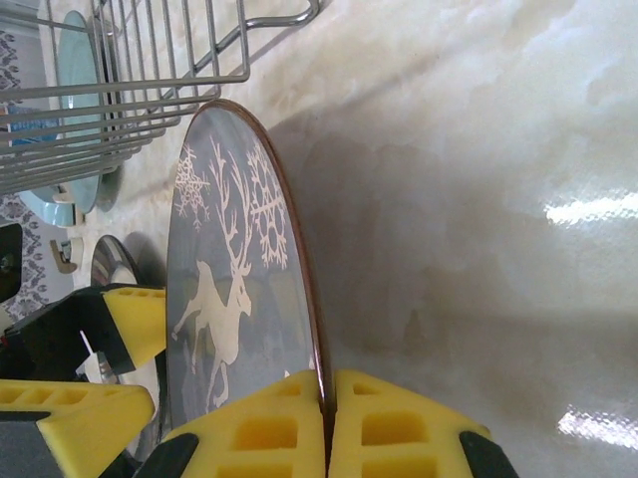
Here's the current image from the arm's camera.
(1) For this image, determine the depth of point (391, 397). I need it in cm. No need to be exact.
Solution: Approximately 8 cm
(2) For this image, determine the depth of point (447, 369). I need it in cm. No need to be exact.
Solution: Approximately 14 cm
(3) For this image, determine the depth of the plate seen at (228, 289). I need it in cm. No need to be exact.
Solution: Approximately 19 cm
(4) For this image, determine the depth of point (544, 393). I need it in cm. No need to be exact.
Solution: Approximately 12 cm
